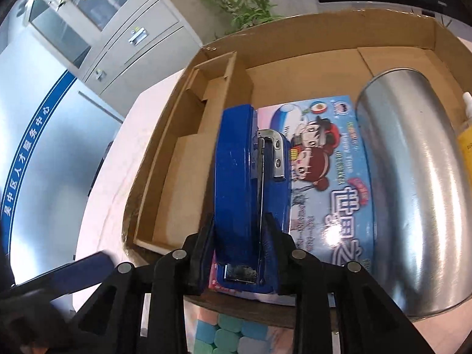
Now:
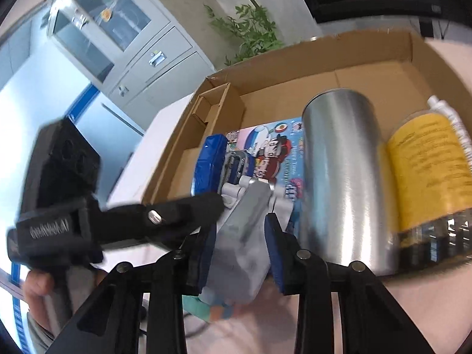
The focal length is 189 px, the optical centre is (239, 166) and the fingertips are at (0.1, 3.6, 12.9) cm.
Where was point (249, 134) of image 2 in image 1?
[273, 115]
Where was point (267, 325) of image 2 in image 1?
out of view
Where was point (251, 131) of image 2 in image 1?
[276, 111]
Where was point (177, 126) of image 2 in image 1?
[168, 103]
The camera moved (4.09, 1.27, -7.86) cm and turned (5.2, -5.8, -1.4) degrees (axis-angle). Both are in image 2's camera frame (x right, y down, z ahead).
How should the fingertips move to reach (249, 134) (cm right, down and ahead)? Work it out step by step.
Match in image 1: (273, 115)
Lens distortion: small
Corrected for the turn = (273, 115) rotated by (-5.2, 5.8, 1.4) degrees = (293, 133)
Disparity in x = 293 - 249 = 44 px
Pixels from centre = 293 - 239 = 54 px
Depth = (focal length * move right - pixels from centre * move ahead) / disparity = (189 * 4.09 - 54 * (-7.86)) / 44 = (773.01 - (-424.44)) / 44 = 1197.45 / 44 = 27.2 cm
Right of the camera = (x - centre x) * depth / focal length = (249 - 239) * 27.2 / 189 = 1.4 cm
Down from the camera = (y - centre y) * depth / focal length = (134 - 166) * 27.2 / 189 = -4.6 cm
From the fingertips = (right, down, depth) - fingertips = (1.4, -4.6, 27.2) - (0.1, 3.6, 12.9) = (1.3, -8.2, 14.3) cm
Would the fingertips close on that exact spot? no
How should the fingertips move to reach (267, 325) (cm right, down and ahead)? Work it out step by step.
Match in image 1: out of view, so can't triangulate
Depth ~ 15.5 cm
Right of the camera ~ 3.2 cm
Down from the camera ~ 18.2 cm
From the fingertips = (right, down, depth) - fingertips = (3.2, 18.2, 15.5) - (0.1, 3.6, 12.9) = (3.1, 14.6, 2.6) cm
Would the fingertips close on that exact spot? no
